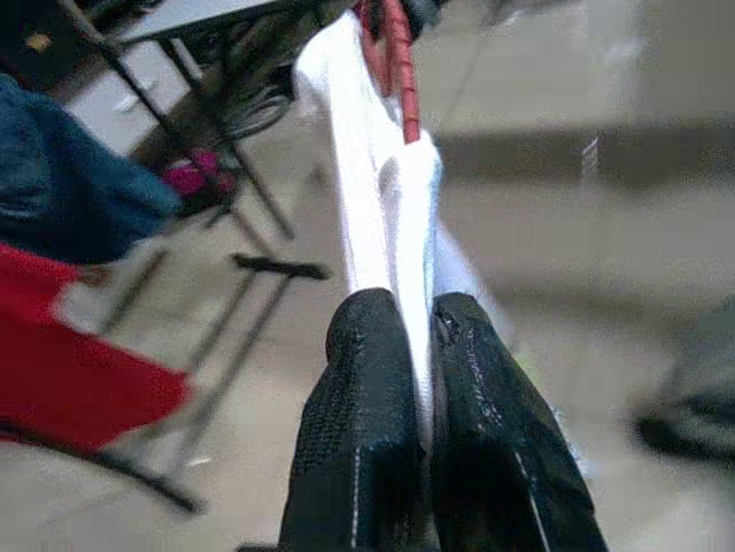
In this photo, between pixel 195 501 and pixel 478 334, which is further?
pixel 195 501

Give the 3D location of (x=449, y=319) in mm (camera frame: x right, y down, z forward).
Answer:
(13, 7, 74)

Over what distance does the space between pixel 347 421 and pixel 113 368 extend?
941mm

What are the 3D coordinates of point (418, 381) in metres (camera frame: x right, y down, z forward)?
(0.008, 0.016, 0.073)

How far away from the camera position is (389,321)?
0.252 feet

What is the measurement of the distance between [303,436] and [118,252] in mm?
1036

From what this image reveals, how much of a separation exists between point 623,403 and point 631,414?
0.023m

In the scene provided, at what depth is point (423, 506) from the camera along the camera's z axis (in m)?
0.067

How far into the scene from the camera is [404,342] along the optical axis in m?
0.076

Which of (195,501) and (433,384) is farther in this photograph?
(195,501)

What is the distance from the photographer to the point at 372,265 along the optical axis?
3.87 inches

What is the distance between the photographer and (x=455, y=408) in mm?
61

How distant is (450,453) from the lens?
0.060 metres

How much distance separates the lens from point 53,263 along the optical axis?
73.7 cm

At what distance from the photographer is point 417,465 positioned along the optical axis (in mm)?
63

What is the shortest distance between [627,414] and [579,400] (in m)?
0.085

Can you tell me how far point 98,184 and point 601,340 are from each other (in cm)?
102.1

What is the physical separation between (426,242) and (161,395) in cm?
99.2

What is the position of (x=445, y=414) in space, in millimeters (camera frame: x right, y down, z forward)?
(10, 19, 63)

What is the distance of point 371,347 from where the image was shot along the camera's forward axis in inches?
2.77
